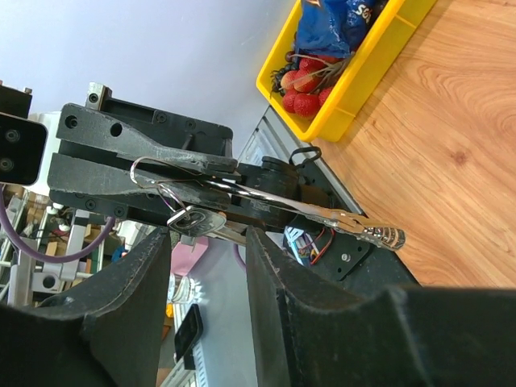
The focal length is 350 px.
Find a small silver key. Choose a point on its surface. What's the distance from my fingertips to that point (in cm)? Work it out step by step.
Where the fingertips would meet: pixel (194, 233), depth ≈ 14.9 cm
Small silver key: pixel (193, 222), depth ≈ 20.5 cm
Ahead = object depth - fingertip depth = 20.5 - 14.9 = 5.6 cm
Right of the fingertips ≈ -0.3 cm
Down from the fingertips ≈ 0.0 cm
Straight-line distance = sqrt(ahead^2 + right^2 + down^2) = sqrt(5.6^2 + (-0.3)^2 + 0.0^2) = 5.6 cm
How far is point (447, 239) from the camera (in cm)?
33.6
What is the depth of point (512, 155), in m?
0.30
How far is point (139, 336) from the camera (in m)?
0.09
